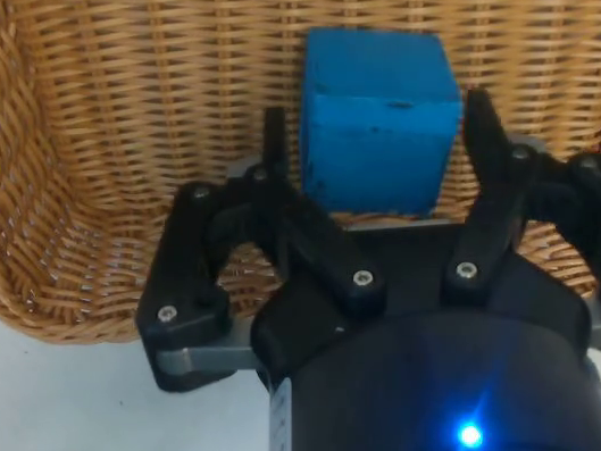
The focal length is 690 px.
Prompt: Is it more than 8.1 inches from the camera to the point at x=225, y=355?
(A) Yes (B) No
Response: B

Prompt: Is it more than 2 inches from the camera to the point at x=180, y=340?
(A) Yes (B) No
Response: A

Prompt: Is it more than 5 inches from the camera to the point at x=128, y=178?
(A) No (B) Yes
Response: B

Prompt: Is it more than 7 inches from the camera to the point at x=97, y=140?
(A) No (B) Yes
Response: B

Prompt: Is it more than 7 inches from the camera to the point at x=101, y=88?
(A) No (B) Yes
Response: B

